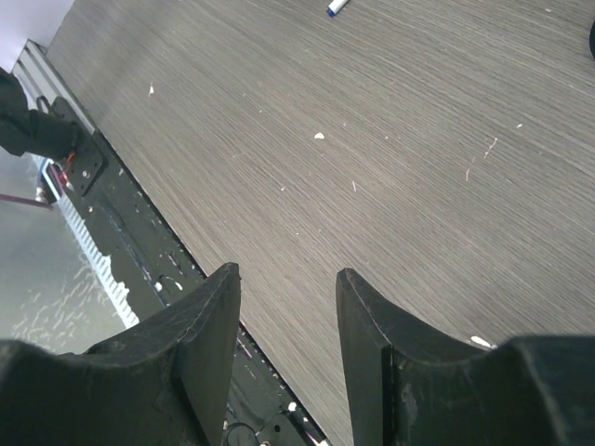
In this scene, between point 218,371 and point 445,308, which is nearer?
point 218,371

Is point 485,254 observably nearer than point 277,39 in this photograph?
Yes

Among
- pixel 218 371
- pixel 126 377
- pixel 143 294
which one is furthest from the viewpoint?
pixel 143 294

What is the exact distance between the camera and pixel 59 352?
0.548 meters

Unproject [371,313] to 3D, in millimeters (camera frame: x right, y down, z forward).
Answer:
(18, 22, 96)

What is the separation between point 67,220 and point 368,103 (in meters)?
0.474

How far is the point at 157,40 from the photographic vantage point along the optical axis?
0.552m

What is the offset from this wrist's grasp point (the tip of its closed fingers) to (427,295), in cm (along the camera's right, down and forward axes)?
(10.6, 3.7, 16.7)

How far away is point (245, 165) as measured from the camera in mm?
433

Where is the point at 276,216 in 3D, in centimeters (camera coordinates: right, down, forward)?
(-2.1, -0.7, 40.2)

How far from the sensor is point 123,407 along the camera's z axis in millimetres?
52

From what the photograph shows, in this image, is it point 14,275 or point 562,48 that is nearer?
point 562,48

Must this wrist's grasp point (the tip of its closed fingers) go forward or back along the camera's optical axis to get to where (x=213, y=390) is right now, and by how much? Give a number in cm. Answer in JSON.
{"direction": "back", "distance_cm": 5.0}

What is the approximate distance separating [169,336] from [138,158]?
1.640 ft

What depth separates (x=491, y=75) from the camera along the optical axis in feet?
1.045

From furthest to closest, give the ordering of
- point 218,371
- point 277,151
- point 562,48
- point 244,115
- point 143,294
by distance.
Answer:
point 143,294 > point 244,115 > point 277,151 > point 562,48 > point 218,371

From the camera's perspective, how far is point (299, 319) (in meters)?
0.371

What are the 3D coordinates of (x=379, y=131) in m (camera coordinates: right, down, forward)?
(0.073, -0.081, 0.360)

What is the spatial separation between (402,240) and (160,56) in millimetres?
417

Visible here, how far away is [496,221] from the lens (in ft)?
0.982

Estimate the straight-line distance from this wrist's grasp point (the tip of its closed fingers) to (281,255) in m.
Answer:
0.244

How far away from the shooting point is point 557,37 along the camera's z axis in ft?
0.980

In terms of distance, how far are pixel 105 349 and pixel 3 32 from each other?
35.71 inches

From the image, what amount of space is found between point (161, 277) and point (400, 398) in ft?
1.474

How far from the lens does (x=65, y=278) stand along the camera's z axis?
1.864 ft

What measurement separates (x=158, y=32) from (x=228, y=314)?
0.549 m

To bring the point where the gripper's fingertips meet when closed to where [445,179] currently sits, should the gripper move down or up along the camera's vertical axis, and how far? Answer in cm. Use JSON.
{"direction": "up", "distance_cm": 5.5}
